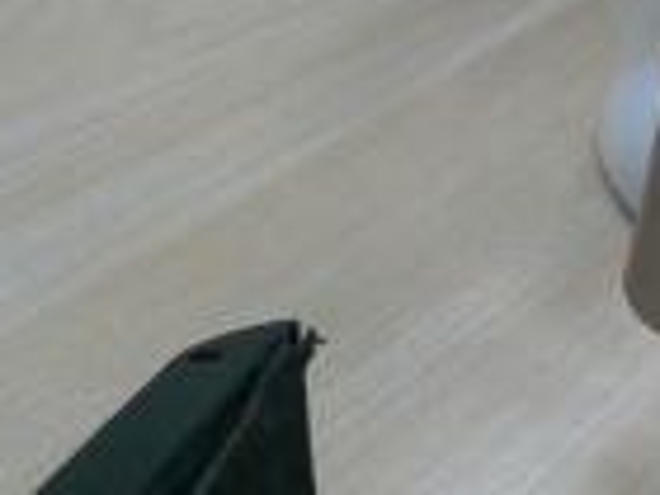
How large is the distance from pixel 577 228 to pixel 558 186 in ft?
0.04

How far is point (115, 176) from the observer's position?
0.21m

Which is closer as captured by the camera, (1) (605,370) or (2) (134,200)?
(1) (605,370)

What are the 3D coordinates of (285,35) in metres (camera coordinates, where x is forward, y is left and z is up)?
(0.234, 0.008, 0.046)

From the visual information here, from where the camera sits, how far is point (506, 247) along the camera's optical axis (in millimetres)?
187

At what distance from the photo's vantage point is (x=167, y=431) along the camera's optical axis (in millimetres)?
81

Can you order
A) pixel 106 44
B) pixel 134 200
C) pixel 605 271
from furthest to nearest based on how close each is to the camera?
pixel 106 44
pixel 134 200
pixel 605 271

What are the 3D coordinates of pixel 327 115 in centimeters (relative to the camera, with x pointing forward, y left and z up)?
(21.5, -0.1, 2.6)

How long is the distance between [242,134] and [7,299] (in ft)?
0.18

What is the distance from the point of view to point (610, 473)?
0.502ft

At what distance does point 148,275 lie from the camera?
18.8cm

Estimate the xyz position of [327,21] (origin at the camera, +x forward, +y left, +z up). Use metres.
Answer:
(0.237, -0.001, 0.050)

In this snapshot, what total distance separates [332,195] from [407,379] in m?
0.04

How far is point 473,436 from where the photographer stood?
16.0 centimetres

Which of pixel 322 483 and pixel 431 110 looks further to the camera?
pixel 431 110

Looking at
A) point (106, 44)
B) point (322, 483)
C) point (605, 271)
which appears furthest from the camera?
point (106, 44)

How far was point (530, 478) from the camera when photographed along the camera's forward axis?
15.4cm

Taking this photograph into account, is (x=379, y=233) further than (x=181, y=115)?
No

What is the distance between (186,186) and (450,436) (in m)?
0.07

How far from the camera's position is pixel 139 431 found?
8.2 cm

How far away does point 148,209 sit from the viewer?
199 millimetres

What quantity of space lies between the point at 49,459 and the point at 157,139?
0.235ft

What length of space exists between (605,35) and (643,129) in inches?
2.40
